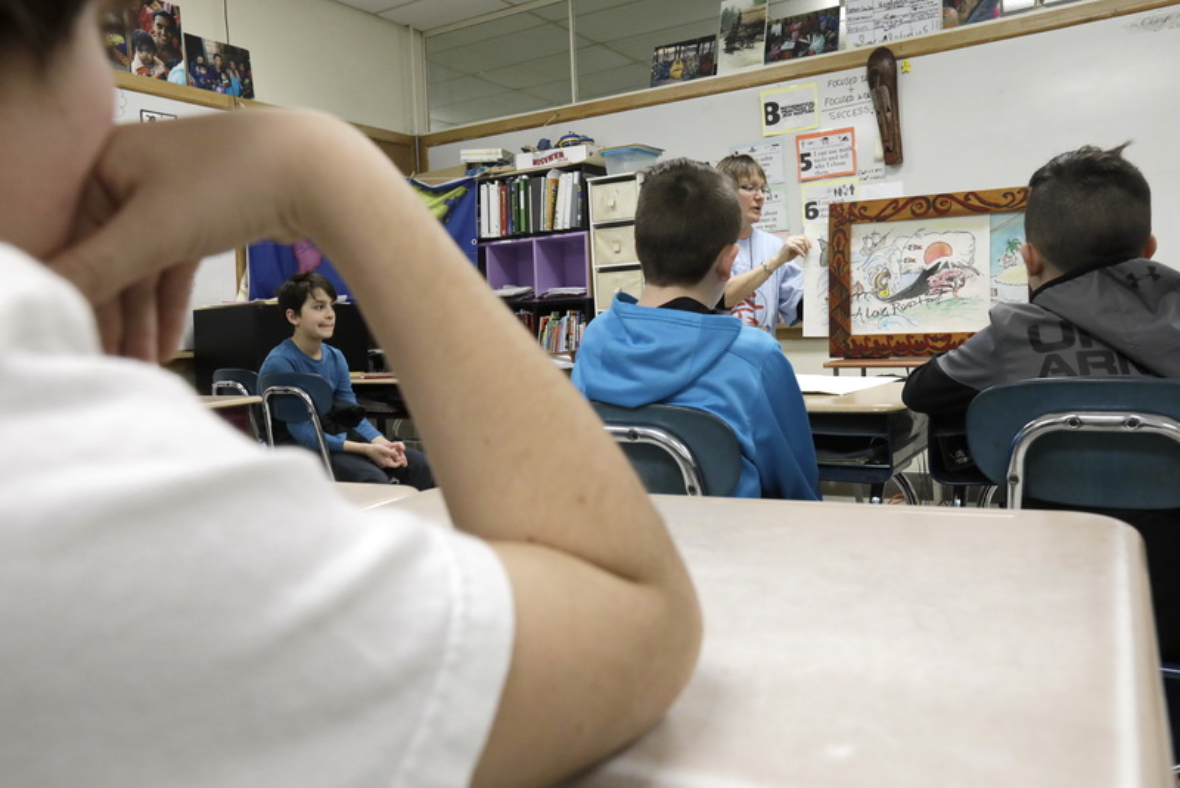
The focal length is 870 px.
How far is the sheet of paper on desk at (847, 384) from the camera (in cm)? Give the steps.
Edge pixels: (795, 376), (899, 379)
Actual size ≈ 28.7 cm
Apparent size = sqrt((899 - 795)^2 + (379 - 376)^2) = 104 px
Distance = focal length * actual size / apparent size = 870 * 28.7 / 104 = 240.1 cm
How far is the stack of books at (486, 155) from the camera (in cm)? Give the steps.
Edge pixels: (459, 156), (513, 155)
Actual size ≈ 40.3 cm
Apparent size = sqrt((513 - 459)^2 + (156 - 155)^2) = 54 px
Distance = focal length * actual size / apparent size = 870 * 40.3 / 54 = 649.3 cm
